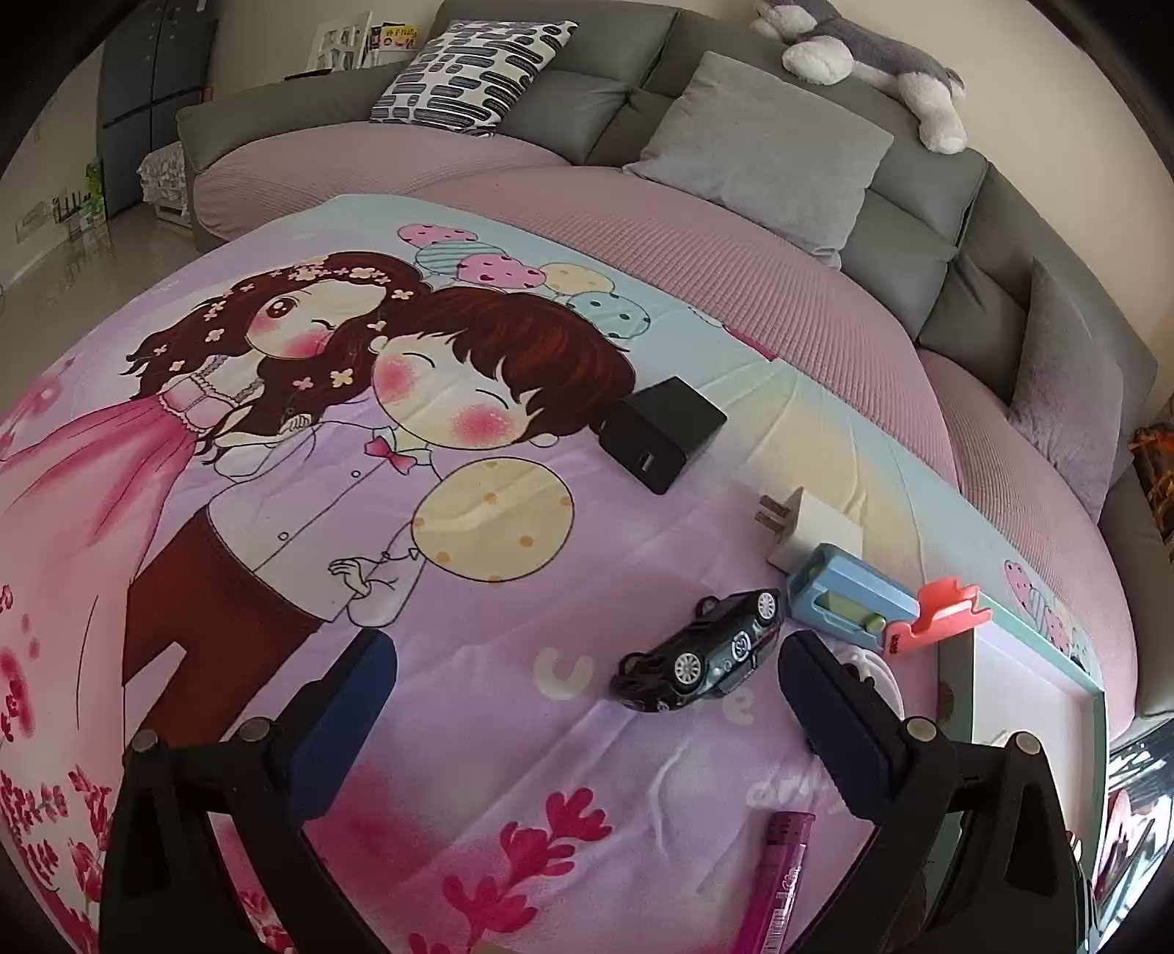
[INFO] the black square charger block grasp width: 4 cm.
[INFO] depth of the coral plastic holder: 16 cm.
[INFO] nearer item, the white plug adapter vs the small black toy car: The small black toy car.
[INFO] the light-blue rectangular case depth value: 17 cm.
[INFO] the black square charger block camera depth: 19 cm.
